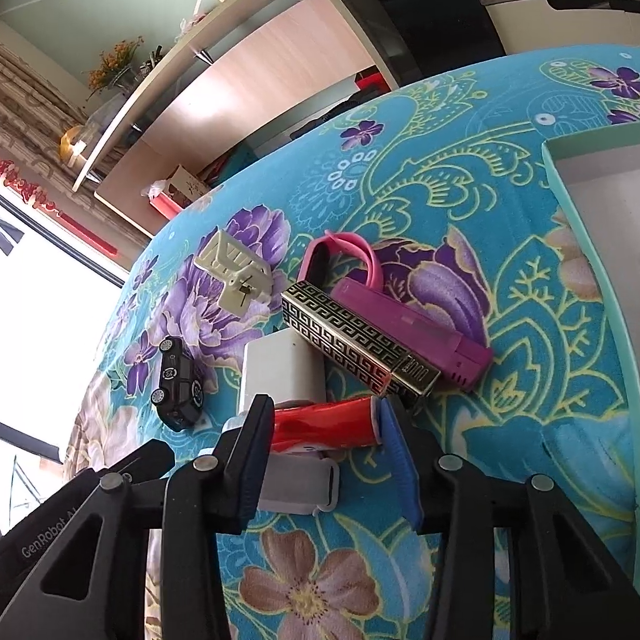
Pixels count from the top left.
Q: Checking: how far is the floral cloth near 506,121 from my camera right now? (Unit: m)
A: 0.158 m
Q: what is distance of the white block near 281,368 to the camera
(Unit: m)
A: 0.146 m
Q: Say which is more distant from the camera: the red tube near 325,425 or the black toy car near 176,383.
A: the black toy car
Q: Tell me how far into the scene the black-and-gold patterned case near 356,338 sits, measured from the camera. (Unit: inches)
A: 5.0 in
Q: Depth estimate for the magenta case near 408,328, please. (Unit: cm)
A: 13.0 cm
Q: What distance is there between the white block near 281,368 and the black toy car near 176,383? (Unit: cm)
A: 9.3 cm
